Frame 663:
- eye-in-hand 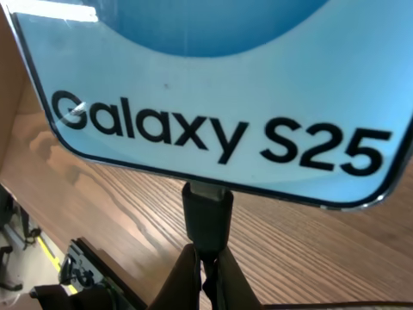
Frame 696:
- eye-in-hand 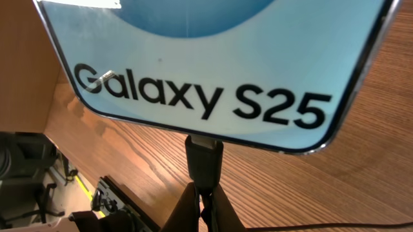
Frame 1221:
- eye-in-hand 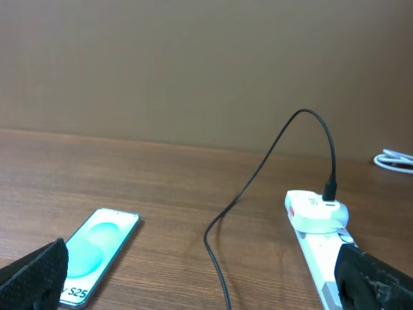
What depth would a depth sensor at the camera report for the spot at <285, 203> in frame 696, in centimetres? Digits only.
32.8

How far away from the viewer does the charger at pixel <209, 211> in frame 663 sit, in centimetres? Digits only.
8.0

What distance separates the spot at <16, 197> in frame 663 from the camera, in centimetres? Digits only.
72.3

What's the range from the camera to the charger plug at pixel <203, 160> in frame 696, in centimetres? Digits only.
8.2

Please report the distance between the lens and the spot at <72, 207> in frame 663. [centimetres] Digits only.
58.6

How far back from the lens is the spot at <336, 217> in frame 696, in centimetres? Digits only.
29.1

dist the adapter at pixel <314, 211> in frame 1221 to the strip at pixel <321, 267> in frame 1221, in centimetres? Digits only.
6.9

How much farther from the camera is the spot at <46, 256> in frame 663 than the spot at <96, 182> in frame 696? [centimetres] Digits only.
170.2

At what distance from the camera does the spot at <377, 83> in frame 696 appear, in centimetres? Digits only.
27.8

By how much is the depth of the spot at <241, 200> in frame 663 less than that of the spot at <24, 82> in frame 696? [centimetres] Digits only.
32.8

